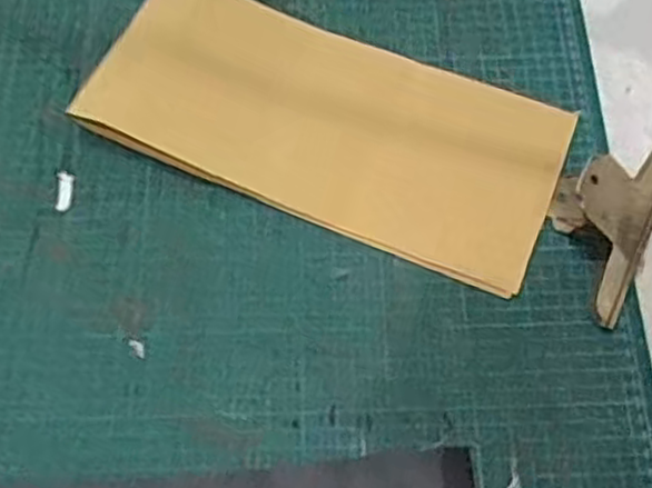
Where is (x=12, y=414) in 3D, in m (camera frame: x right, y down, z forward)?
(-0.181, 0.098, 0.485)

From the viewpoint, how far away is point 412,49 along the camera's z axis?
0.59m

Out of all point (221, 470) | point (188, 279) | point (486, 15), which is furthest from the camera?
point (486, 15)

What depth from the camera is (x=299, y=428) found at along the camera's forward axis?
1.585ft

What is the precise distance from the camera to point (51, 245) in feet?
1.74

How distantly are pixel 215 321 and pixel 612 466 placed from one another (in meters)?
0.25

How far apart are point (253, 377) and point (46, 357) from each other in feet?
0.41

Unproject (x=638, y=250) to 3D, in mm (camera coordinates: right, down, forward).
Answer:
(196, 4, 512)

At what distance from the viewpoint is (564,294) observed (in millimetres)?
513

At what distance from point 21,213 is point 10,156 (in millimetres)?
44

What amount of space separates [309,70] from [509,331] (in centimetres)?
22.2

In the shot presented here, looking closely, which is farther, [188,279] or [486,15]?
[486,15]

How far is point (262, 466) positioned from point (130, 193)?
19.8 cm

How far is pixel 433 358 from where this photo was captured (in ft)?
1.64

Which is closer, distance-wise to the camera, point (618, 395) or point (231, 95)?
point (618, 395)

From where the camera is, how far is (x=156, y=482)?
1.533 ft

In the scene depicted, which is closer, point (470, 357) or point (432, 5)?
point (470, 357)

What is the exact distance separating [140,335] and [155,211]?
84mm

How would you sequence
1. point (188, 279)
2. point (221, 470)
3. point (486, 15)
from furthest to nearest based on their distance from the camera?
point (486, 15)
point (188, 279)
point (221, 470)

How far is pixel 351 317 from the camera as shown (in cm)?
50.8

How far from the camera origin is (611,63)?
581 mm

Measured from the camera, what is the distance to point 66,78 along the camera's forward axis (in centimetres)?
57.6

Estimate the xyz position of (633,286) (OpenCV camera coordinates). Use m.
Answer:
(0.193, 0.026, 0.512)
